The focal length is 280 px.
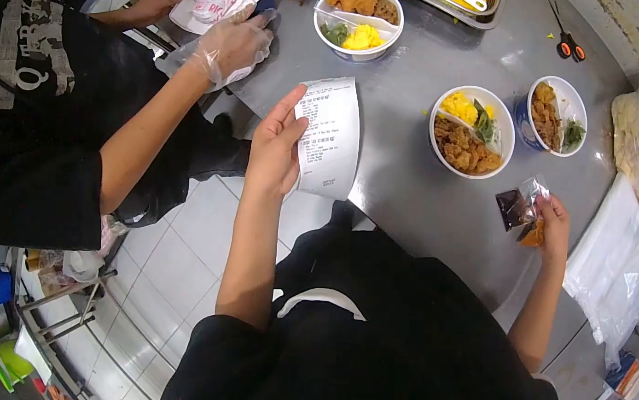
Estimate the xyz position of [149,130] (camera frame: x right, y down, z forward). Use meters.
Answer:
(-0.218, -0.087, 0.307)

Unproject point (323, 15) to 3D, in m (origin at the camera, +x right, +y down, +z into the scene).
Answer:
(0.003, -0.273, 0.357)

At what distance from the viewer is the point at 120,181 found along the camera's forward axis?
0.295 meters

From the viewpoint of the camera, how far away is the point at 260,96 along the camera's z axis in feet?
1.504

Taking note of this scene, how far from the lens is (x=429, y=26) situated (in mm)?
393

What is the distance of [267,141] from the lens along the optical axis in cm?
30.8

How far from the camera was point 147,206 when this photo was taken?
0.457 metres

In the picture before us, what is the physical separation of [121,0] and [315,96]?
0.674 m

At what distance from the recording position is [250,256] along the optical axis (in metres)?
0.325

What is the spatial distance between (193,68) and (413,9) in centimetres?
37.2

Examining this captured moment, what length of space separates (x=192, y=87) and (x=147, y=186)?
223 mm

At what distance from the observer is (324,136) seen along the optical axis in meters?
0.329

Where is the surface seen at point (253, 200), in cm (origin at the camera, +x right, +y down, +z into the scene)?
(-7.4, 0.1, 31.0)

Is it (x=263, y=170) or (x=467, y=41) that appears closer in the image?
(x=263, y=170)

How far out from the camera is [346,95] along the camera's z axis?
322 mm

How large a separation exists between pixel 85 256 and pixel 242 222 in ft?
4.681

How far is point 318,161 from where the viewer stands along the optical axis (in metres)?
0.337

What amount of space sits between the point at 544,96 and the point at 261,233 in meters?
0.442

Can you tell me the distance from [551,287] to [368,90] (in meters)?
0.428
